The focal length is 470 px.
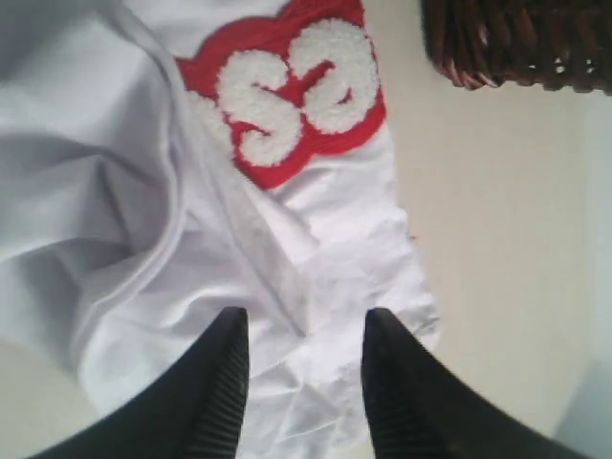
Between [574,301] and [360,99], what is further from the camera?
[574,301]

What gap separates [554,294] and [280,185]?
0.439 meters

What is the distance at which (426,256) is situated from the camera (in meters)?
0.354

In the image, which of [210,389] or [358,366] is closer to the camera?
[210,389]

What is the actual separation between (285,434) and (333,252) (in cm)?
12.0

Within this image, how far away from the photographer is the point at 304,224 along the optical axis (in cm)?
26.3

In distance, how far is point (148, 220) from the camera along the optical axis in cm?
19.0

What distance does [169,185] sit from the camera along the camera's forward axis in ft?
0.614

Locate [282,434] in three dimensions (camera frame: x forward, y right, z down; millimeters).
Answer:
(298, -15, 141)

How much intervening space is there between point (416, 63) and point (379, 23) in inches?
1.65

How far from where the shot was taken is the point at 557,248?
1.685 ft

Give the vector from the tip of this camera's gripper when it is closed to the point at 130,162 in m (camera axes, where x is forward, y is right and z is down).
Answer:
(0.062, -0.067, -0.050)

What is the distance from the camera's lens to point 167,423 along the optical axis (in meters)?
0.069

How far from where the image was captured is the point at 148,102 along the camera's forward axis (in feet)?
0.581

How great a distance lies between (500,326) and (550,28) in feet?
1.096

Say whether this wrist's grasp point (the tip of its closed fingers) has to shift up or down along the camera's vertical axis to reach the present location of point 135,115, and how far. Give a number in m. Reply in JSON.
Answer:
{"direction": "up", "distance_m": 0.067}

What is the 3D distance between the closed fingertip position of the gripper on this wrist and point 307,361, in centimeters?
18.7

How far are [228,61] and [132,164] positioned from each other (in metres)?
0.061

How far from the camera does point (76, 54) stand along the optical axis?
6.20 inches

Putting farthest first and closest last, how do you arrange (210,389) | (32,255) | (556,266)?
(556,266) > (32,255) > (210,389)

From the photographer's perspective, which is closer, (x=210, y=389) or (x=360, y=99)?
(x=210, y=389)

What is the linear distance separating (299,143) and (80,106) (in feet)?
0.353

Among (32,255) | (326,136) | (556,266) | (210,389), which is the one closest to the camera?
(210,389)

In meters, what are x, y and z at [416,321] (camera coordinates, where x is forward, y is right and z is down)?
(0.371, 0.087, 0.088)

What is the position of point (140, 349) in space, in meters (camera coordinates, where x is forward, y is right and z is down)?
(0.211, -0.074, 0.062)

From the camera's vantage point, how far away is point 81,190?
6.90 inches

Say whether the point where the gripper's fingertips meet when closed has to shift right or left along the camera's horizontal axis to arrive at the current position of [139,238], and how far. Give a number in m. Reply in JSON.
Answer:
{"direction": "left", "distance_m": 0.067}
